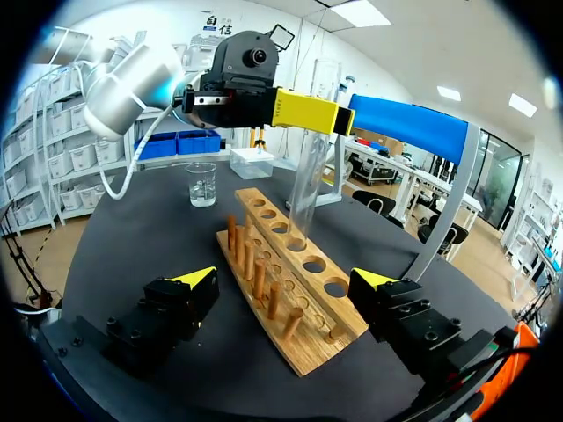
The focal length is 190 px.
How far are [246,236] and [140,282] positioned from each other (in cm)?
17.7

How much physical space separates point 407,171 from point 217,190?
165.8 cm

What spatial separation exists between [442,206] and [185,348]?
10.567ft

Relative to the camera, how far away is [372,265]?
280mm

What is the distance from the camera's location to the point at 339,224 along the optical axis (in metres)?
0.383

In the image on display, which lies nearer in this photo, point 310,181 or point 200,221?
point 310,181

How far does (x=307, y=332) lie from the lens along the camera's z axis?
0.524 feet

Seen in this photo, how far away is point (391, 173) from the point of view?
10.843 feet

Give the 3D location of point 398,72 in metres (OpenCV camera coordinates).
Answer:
(2.596, -3.060, 2.842)

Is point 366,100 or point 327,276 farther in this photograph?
point 366,100

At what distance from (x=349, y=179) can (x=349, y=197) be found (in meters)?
2.876

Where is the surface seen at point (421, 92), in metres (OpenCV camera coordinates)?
(3.812, -3.146, 3.387)

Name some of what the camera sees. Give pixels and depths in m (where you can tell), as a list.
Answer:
- white box (256,163): 0.531 m
- rack (326,303): 0.123 m
- tube (308,166): 0.138 m
- small glass beaker (201,185)

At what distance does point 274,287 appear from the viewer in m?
0.146

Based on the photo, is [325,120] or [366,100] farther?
[366,100]

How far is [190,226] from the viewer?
0.310 meters

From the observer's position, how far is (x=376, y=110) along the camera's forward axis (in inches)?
10.16

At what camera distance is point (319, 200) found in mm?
447
